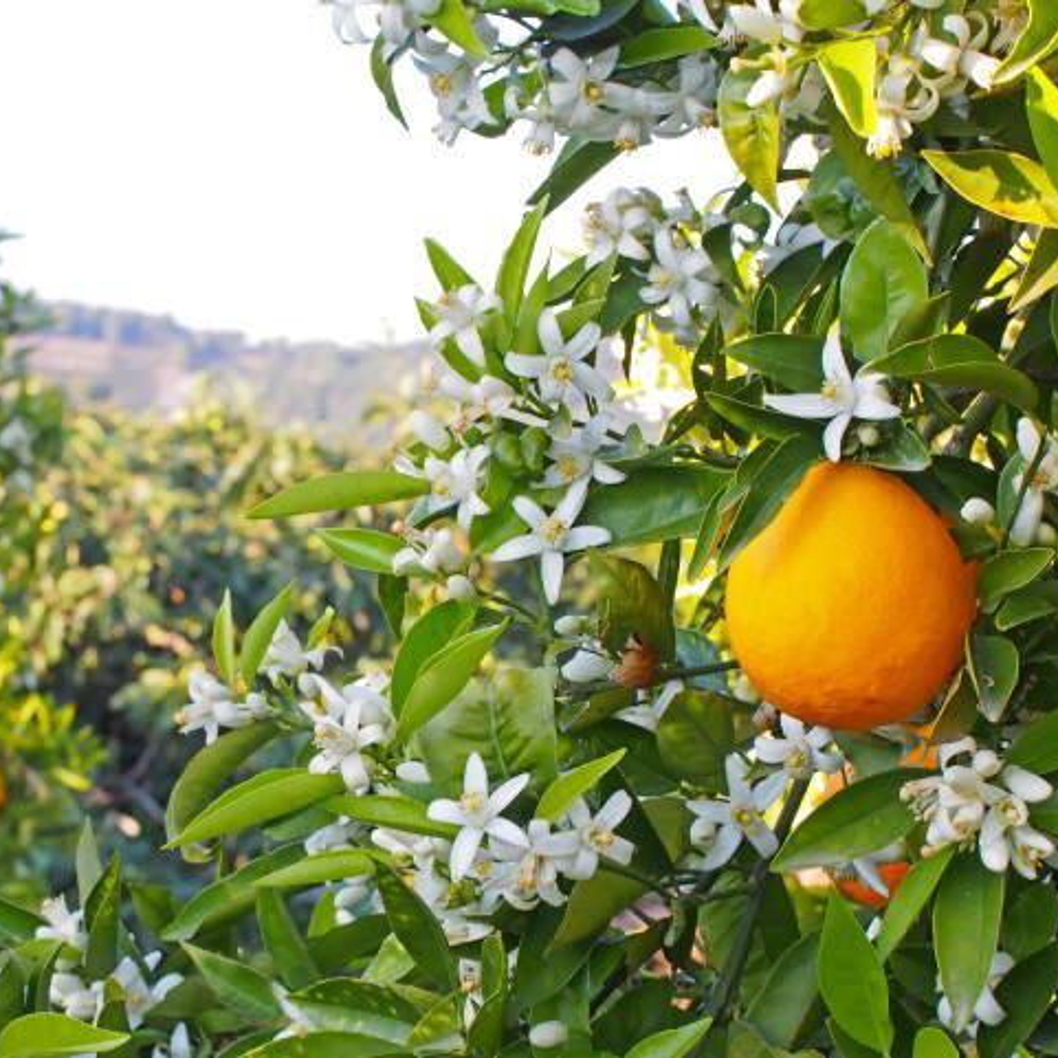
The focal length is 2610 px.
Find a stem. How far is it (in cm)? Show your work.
Location: (751, 916)
Endpoints: (715, 1021), (799, 779)
Size in the image = sqrt((799 - 715)**2 + (1021 - 779)**2) = 256 px
True size ~ 8.1 cm
Distance = focal length * true size / size in the image = 2610 * 8.1 / 256 = 82.6 cm
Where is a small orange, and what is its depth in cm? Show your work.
Location: (850, 601)
Endpoints: (825, 724), (876, 469)
Size in the image = sqrt((876 - 825)**2 + (724 - 469)**2) = 260 px
True size ~ 7.6 cm
Distance = focal length * true size / size in the image = 2610 * 7.6 / 260 = 76.3 cm
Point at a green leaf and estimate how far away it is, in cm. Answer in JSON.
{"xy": [1015, 190], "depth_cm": 74.6}
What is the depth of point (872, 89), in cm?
74.3
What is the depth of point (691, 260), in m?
0.851
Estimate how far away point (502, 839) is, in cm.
77.6
